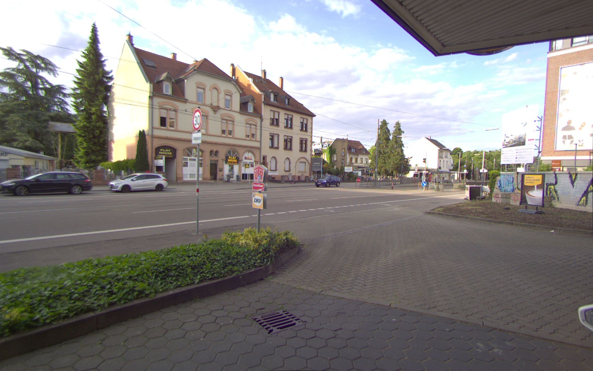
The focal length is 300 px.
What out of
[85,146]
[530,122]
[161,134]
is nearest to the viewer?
[530,122]

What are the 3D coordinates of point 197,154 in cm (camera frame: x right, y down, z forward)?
(-1242, -390, 3746)

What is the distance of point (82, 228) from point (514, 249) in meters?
11.2

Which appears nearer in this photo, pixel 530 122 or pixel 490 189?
pixel 530 122

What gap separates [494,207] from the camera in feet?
42.5

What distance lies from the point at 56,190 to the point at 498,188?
31214mm

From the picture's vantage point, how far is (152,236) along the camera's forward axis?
7630mm

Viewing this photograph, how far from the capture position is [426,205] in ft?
55.9

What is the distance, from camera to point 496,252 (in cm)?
633

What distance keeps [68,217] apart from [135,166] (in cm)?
2326

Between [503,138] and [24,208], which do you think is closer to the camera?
[24,208]

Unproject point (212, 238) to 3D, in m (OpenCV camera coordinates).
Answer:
(-2.22, 1.24, 7.78)

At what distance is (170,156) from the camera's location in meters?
36.0

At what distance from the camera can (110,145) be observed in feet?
130

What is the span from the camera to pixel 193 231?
8561 mm

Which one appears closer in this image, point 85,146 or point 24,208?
point 24,208

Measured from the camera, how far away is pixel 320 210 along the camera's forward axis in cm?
1453

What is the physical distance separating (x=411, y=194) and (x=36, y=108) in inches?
3064

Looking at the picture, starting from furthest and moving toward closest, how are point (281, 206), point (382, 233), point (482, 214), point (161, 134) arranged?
1. point (161, 134)
2. point (281, 206)
3. point (482, 214)
4. point (382, 233)

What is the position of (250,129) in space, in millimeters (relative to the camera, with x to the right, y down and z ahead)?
(-6916, -7920, 43107)

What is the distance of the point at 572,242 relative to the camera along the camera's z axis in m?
6.96

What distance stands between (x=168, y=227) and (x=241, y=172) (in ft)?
110

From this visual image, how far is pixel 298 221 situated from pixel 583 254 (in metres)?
7.64
